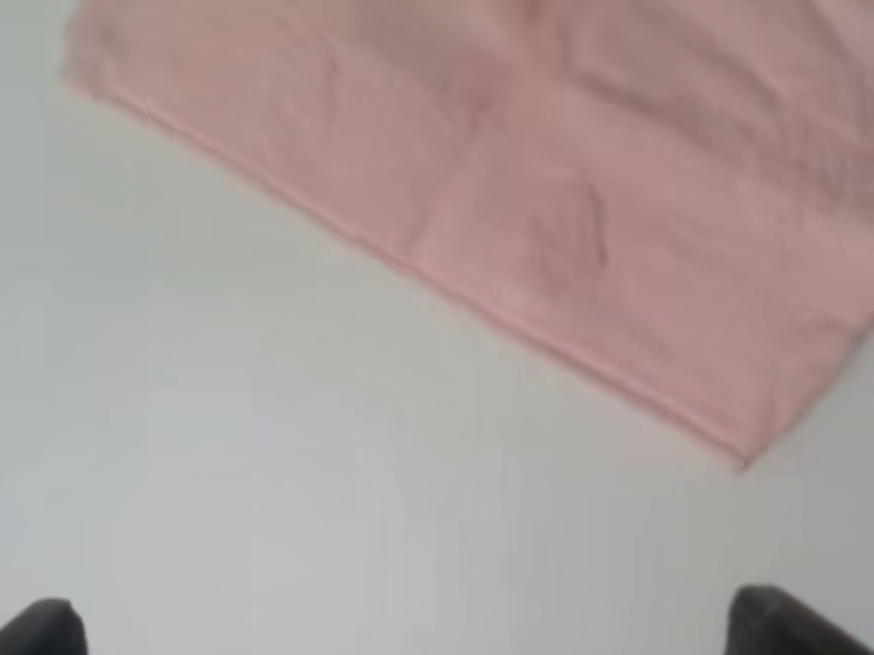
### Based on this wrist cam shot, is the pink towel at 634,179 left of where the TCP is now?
no

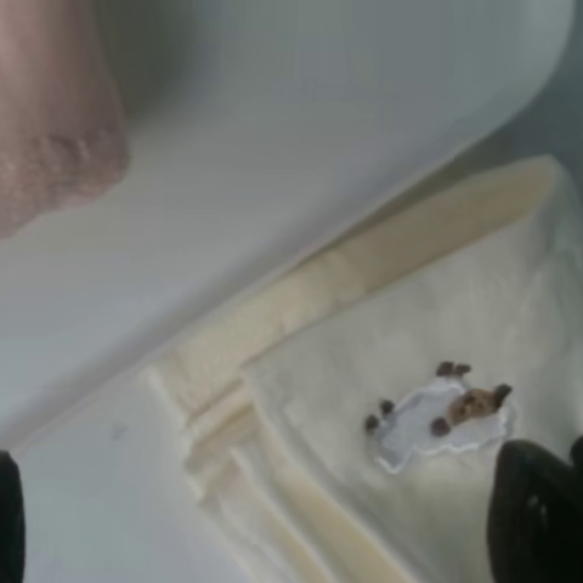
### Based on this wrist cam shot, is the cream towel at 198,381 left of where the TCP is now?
yes

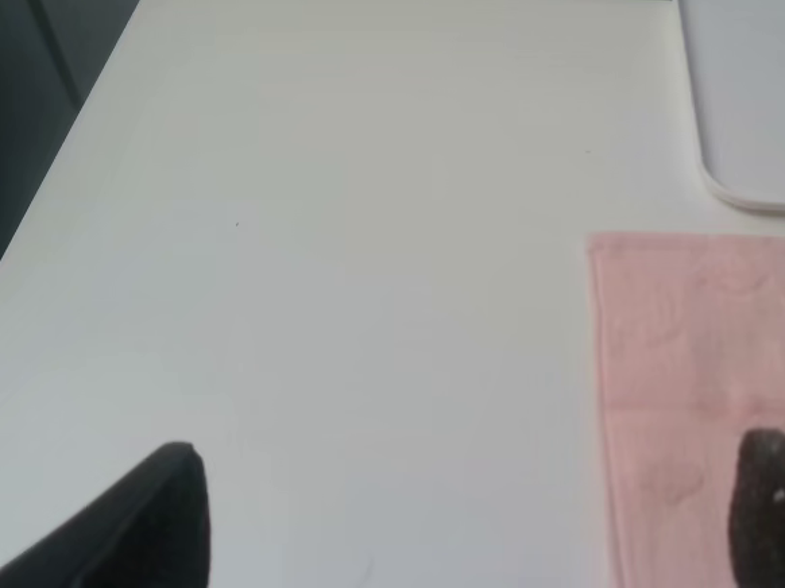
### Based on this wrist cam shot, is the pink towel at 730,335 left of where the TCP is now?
no

